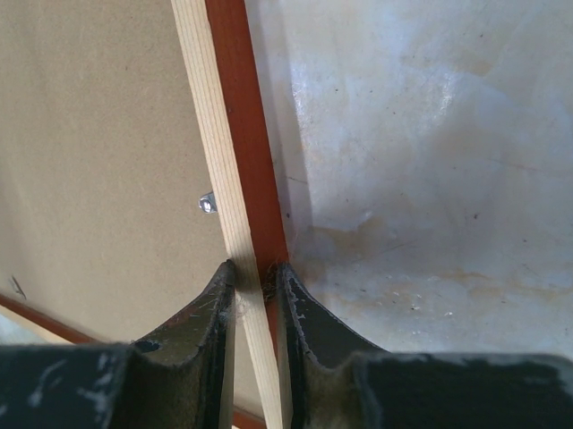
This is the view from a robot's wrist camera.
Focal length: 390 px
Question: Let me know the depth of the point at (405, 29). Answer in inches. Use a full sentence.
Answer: Seen from the camera, the point at (405, 29) lies at a depth of 4.1 in.

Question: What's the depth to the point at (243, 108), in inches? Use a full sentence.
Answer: The camera sees the point at (243, 108) at a depth of 5.1 in.

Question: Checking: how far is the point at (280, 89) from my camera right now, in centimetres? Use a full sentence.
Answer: In this image, the depth of the point at (280, 89) is roughly 13.0 cm.

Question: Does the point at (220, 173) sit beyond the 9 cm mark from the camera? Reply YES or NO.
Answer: YES

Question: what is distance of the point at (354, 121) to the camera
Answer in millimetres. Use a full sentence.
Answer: Relative to the camera, the point at (354, 121) sits at a depth of 120 mm.

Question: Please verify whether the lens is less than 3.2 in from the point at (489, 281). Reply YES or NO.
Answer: NO

